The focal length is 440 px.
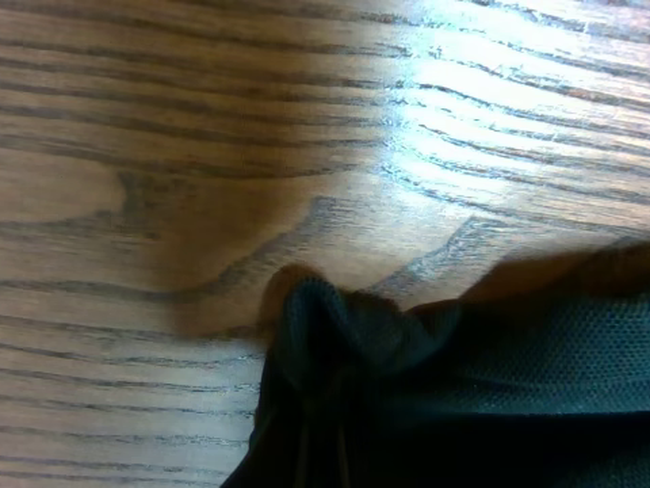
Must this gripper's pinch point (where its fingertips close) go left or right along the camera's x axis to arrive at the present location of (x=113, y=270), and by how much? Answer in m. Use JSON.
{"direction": "left", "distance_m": 0.042}

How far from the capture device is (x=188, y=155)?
3.17 inches

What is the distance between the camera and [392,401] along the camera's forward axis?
0.10 metres

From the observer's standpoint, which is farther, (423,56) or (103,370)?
(103,370)

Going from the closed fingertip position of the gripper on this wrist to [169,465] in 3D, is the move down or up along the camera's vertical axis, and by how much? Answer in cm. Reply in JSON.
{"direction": "down", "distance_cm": 1.9}

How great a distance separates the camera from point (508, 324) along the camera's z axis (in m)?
0.09

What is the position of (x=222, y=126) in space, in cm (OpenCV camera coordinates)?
(-1.8, -2.1, 7.9)

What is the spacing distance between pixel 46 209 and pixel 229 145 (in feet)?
0.12

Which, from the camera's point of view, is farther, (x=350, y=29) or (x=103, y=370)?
(x=103, y=370)

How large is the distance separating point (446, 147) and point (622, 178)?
0.04 meters

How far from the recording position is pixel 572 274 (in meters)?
0.09

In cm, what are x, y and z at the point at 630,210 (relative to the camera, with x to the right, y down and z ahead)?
(6.1, -0.7, 8.6)

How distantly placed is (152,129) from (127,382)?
0.183 feet

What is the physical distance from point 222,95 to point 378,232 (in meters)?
0.04

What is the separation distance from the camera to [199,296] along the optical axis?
0.295 feet

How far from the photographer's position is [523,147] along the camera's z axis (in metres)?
0.08

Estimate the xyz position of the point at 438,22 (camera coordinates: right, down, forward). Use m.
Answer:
(0.019, -0.037, 0.074)

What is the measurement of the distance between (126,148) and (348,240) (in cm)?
4.4

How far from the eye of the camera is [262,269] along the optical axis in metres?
0.09

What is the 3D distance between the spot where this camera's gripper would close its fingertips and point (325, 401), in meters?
0.02

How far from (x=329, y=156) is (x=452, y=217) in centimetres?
2.7

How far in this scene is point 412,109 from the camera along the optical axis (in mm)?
79

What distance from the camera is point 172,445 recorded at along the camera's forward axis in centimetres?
10.3

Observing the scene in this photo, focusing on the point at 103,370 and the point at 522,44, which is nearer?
the point at 522,44

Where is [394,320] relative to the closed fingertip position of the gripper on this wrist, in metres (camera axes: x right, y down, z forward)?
(0.015, -0.018, -0.002)
